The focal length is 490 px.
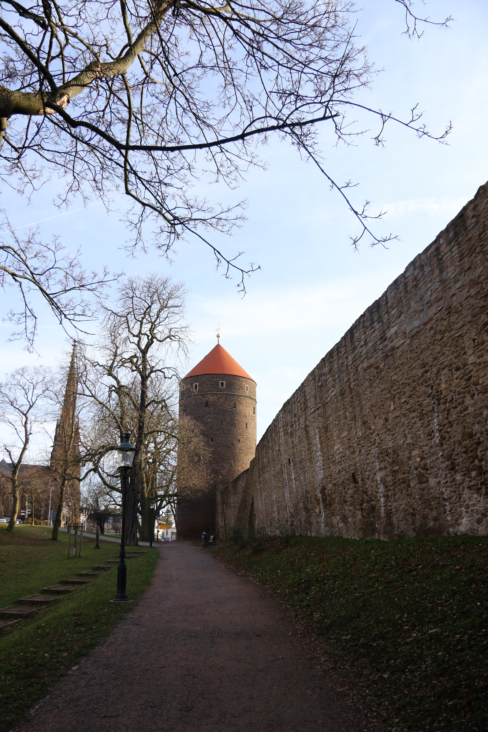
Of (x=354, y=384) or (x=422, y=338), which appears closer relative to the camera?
(x=422, y=338)

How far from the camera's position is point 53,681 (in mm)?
4211

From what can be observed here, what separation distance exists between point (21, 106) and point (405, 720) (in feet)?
16.9

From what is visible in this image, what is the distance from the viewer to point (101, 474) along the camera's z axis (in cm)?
2156

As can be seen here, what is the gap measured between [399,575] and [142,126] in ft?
18.1

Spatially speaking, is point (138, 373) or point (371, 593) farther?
point (138, 373)

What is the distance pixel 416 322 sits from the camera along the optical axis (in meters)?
7.48

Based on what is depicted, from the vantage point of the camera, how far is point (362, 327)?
9.79 meters

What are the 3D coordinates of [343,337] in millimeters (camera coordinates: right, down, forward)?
(2238, -646, 10992)

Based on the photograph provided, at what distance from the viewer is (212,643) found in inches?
215

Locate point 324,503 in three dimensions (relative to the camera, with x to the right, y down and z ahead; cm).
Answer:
(197, 336, 1194)

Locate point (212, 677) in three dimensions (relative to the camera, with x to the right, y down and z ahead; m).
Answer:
(-0.27, 2.75, 4.32)

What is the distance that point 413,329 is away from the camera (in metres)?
7.59

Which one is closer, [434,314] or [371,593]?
[371,593]

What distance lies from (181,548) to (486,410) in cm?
2209

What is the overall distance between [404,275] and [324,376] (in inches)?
180

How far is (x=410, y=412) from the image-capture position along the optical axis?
763 cm

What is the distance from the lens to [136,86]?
169 inches

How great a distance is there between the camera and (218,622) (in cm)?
655

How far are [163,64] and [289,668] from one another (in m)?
5.42

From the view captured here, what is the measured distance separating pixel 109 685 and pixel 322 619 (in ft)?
8.74

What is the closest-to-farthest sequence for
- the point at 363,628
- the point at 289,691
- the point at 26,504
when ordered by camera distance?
the point at 289,691
the point at 363,628
the point at 26,504

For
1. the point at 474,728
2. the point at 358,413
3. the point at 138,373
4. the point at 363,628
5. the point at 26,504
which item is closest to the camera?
the point at 474,728
